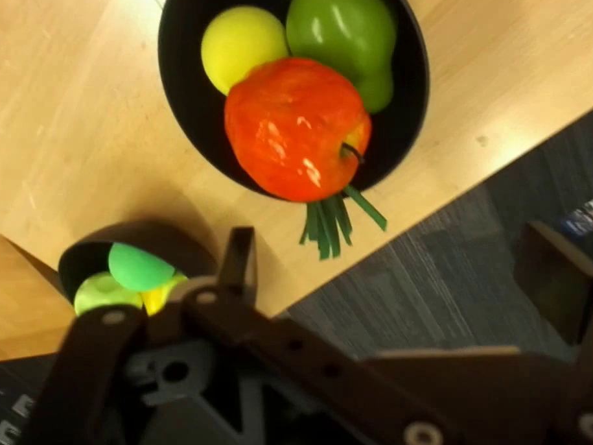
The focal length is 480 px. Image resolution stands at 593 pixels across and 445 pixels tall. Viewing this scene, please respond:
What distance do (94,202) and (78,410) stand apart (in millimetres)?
459

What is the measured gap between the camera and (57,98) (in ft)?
1.44

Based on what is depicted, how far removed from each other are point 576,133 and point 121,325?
45.73 inches

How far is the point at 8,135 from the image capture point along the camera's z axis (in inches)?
19.01

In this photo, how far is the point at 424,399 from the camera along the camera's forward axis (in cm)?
7.1

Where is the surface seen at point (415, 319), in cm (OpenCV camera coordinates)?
(38.8, 31.7, 153.1)

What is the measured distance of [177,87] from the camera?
0.35 m

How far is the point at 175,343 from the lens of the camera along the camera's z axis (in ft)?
0.36

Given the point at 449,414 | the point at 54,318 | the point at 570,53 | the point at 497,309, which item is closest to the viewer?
the point at 449,414

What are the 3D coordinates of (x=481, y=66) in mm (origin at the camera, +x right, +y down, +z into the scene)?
(124, -104, 313)

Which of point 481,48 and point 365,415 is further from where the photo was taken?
point 481,48

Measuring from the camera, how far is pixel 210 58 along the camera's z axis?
321 millimetres

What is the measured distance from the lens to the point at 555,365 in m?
0.09

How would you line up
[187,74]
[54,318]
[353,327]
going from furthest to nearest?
[353,327], [54,318], [187,74]

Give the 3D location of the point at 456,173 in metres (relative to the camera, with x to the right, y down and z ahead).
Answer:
(0.123, -0.038, 0.361)

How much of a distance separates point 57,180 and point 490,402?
1.660 ft

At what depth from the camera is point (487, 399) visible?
3.20 inches

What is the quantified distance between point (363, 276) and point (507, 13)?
125.3 cm

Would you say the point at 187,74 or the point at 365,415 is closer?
the point at 365,415

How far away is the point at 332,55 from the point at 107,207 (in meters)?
0.31

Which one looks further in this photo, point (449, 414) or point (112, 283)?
point (112, 283)

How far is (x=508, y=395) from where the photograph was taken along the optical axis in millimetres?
82

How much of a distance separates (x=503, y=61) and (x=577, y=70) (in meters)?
0.04
